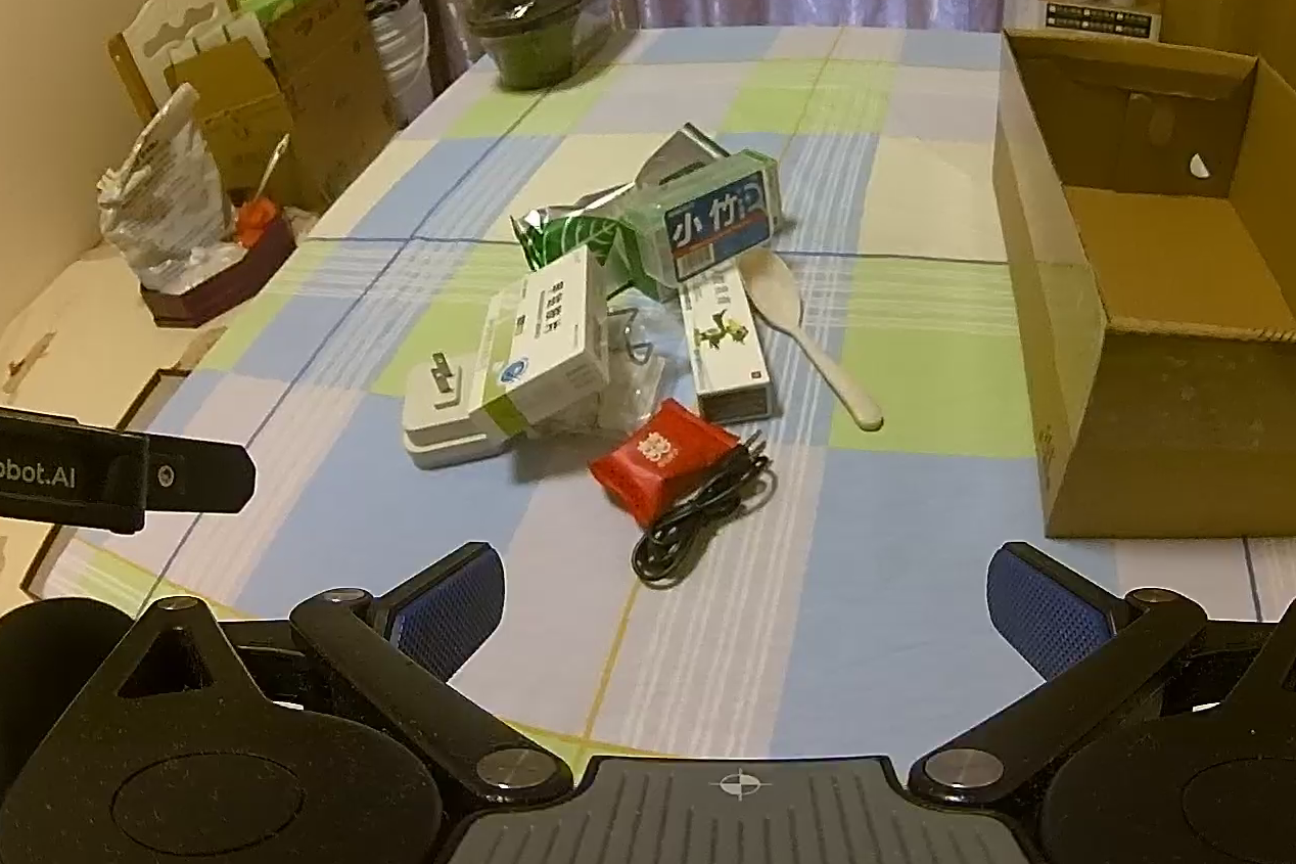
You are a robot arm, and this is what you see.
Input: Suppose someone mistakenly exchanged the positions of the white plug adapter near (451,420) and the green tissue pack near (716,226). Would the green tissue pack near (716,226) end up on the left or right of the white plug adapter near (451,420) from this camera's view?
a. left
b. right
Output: a. left
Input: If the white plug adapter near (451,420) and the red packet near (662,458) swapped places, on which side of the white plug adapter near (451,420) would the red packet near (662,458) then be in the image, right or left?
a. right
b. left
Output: b. left
